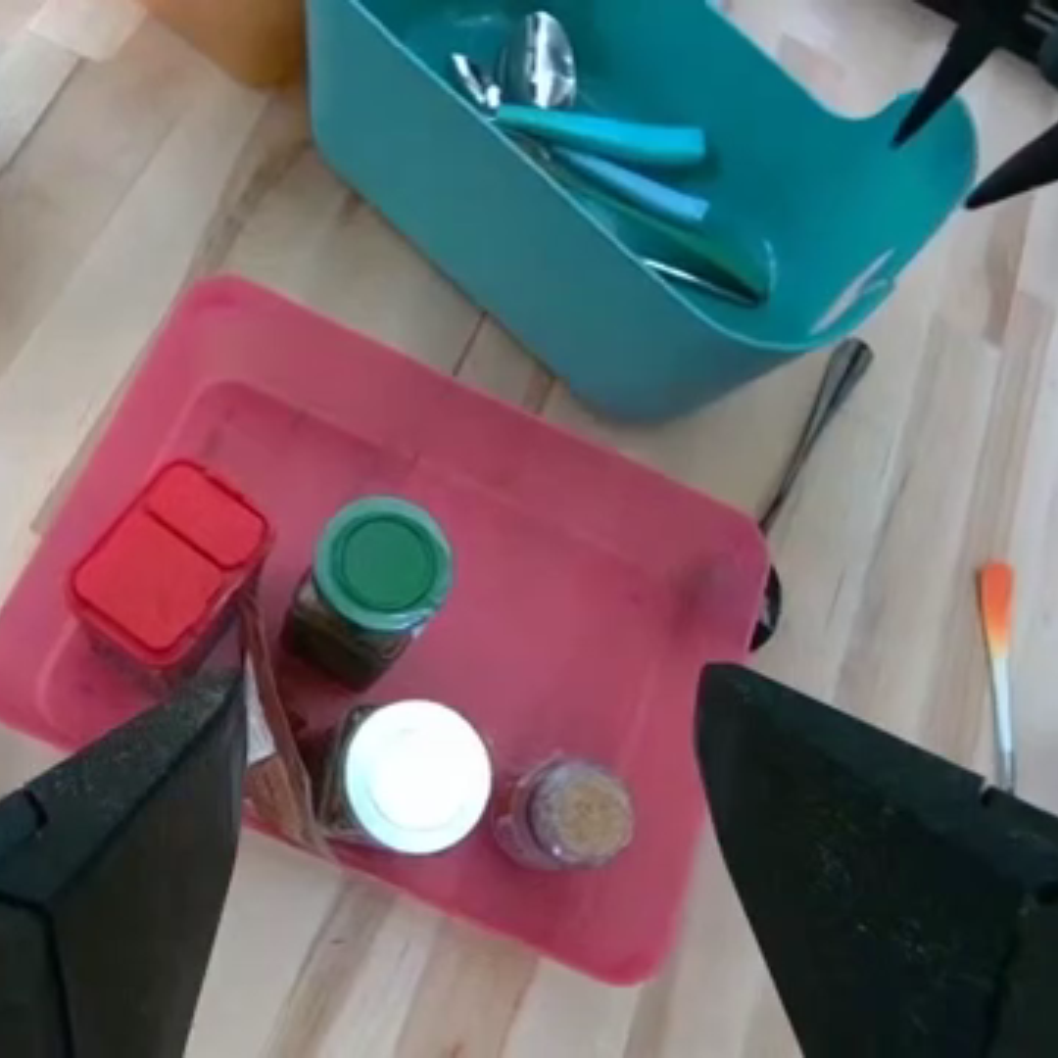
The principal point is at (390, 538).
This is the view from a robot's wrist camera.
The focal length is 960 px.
What translation vector, in centimeters, points from the camera to the green-lidded jar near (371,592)? Axes: x right, y up, z backward.
(-0.6, -1.7, -29.6)
Write the position of the teal handle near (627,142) relative to the camera as x, y, z, in centimeters, using the axes x right, y up, z backward.
(11.7, 19.5, -46.8)
